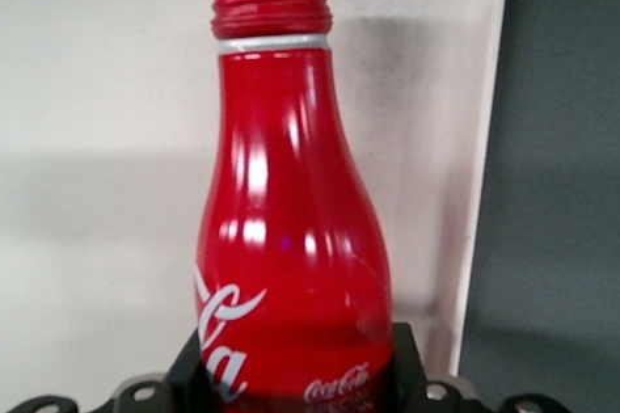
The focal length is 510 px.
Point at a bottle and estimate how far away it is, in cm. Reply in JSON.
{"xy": [292, 281], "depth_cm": 10.8}
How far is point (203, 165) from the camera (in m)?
0.181
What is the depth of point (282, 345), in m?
0.110
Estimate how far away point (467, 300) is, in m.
0.174
